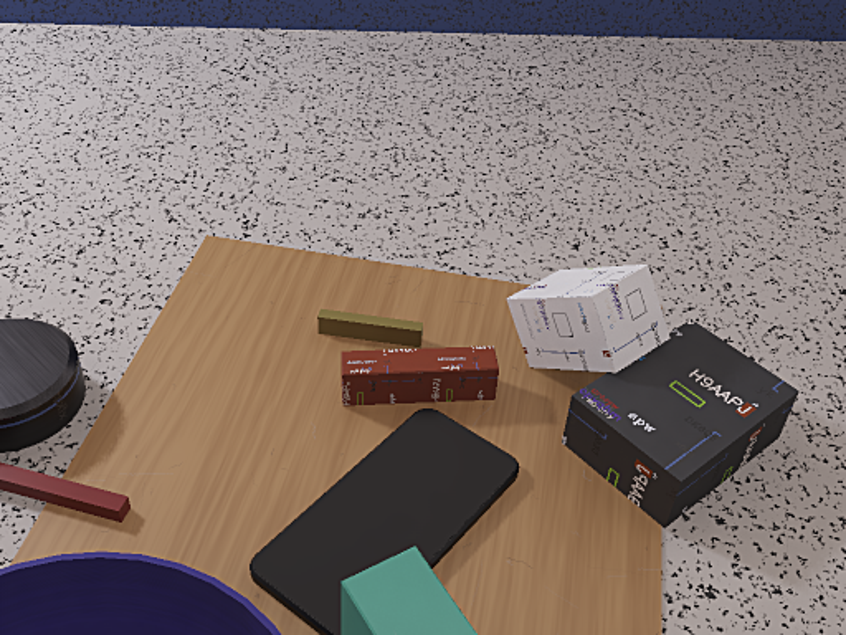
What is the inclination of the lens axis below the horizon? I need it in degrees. approx. 41 degrees
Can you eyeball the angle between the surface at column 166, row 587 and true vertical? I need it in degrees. approx. 10 degrees
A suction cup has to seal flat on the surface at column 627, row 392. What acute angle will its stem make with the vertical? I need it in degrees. approx. 0 degrees
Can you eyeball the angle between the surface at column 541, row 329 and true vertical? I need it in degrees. approx. 0 degrees
